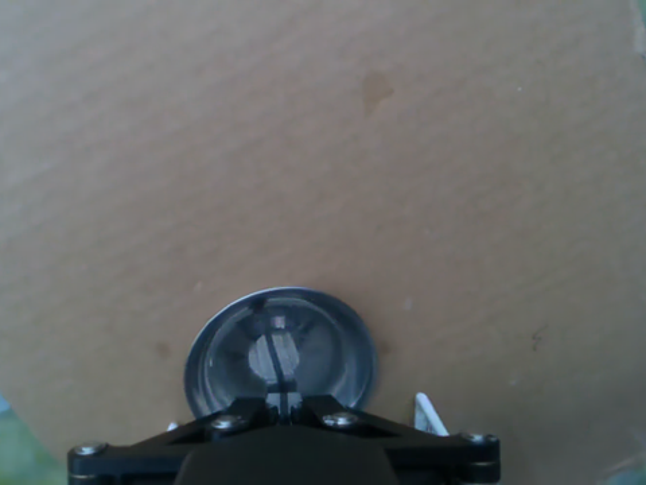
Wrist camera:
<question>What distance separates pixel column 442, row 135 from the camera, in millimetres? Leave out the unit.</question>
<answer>236</answer>
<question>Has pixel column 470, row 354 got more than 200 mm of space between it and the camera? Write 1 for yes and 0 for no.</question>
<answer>1</answer>
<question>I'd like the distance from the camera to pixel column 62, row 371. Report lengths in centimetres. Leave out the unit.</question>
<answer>24.2</answer>
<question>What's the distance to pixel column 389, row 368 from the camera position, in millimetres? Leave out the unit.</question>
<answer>271</answer>
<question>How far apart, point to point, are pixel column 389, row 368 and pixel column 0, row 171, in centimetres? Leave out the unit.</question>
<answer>17.5</answer>
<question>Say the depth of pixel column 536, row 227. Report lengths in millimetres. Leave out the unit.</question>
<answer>259</answer>
